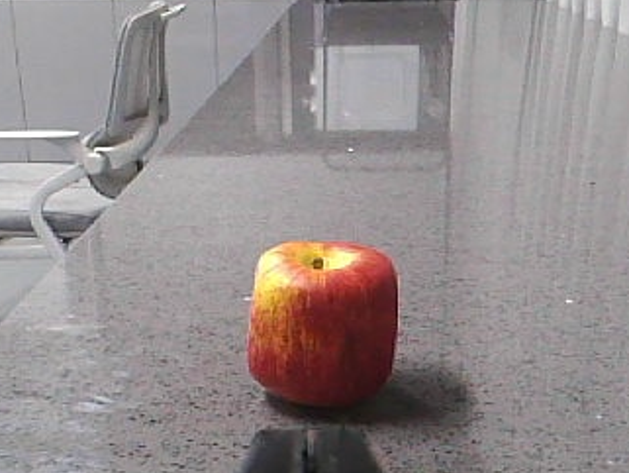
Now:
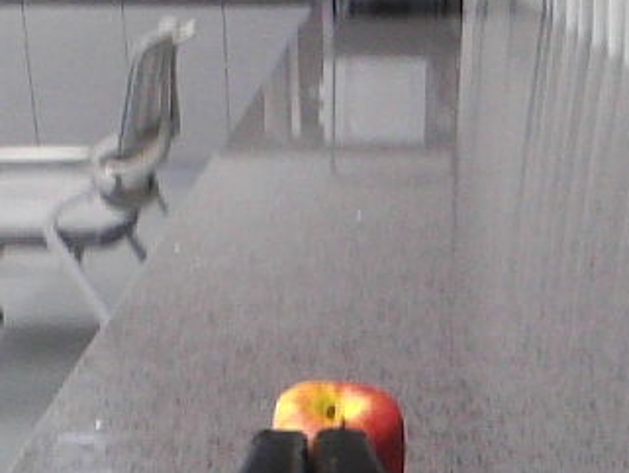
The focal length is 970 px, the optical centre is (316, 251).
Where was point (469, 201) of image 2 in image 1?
[464, 138]
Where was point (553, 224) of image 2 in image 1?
[552, 155]
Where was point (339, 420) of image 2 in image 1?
[331, 277]
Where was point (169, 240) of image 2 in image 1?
[153, 172]
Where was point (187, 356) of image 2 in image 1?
[170, 262]
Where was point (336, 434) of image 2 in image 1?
on the gripper
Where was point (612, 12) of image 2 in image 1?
out of view
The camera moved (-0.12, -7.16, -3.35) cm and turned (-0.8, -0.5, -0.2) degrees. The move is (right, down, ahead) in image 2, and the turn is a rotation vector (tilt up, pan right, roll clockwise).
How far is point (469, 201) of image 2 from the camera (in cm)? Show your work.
Same point in image 1: (464, 138)
Lens distortion: small
With the camera's turn undone = (464, 138) rotated by (0.8, 0.5, 0.2) degrees = (473, 125)
Disparity in y = 125 - 201 = -76 px
Pixels from centre = 125 - 251 = -126 px
Depth = (focal length × move down - pixels from centre × move ahead) / disparity = (970 × (-7.16) - (-126) × (-3.35)) / (-76) = (-6945.2 - 422.1) / (-76) = -7367.3 / (-76) = 96.9 cm
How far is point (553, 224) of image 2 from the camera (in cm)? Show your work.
Same point in image 1: (552, 155)
Lens distortion: small
With the camera's turn undone = (552, 155) rotated by (0.8, 0.5, 0.2) degrees = (562, 142)
Disparity in y = 142 - 224 = -82 px
Pixels from centre = 142 - 251 = -109 px
Depth = (focal length × move down - pixels from centre × move ahead) / disparity = (970 × (-7.16) - (-109) × (-3.35)) / (-82) = (-6945.2 - 365.15) / (-82) = -7310.35 / (-82) = 89.2 cm
